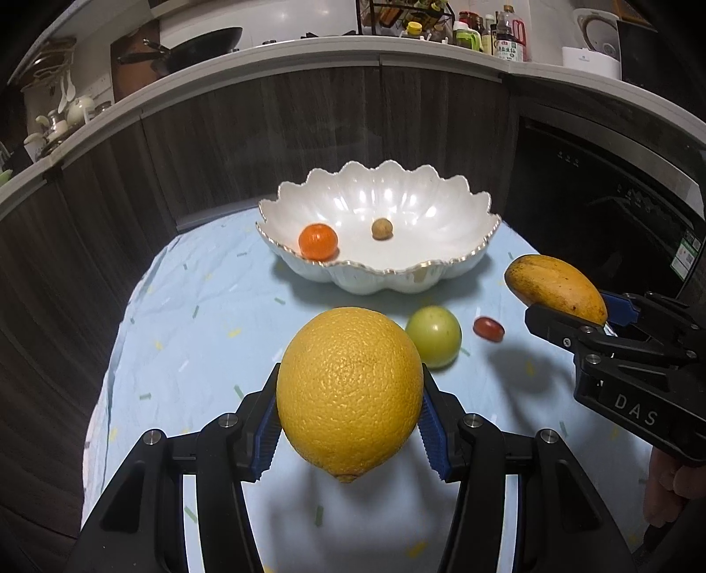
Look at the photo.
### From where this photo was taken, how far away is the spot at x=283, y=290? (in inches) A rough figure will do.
12 inches

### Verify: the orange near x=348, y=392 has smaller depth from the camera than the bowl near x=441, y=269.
Yep

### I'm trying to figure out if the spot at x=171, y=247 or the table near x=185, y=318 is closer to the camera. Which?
The table near x=185, y=318

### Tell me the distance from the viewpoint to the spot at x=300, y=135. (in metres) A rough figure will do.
0.55 metres

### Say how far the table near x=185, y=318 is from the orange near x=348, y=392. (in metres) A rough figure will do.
0.27 metres

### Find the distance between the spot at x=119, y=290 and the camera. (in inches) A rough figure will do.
28 inches

